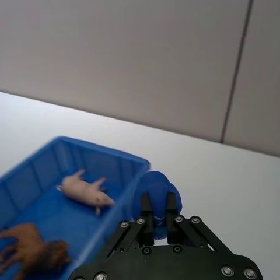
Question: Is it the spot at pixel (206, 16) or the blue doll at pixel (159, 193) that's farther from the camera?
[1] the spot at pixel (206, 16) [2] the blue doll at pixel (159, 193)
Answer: [1]

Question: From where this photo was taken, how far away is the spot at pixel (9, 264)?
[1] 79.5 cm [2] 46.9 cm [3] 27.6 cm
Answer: [3]

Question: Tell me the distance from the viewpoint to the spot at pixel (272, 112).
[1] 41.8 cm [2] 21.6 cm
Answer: [1]

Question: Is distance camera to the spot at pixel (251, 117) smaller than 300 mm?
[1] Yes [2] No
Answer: [2]

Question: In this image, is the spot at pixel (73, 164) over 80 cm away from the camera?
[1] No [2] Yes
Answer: [1]

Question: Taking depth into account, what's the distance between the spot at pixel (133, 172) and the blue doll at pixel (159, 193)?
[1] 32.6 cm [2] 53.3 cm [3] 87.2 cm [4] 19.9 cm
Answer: [4]

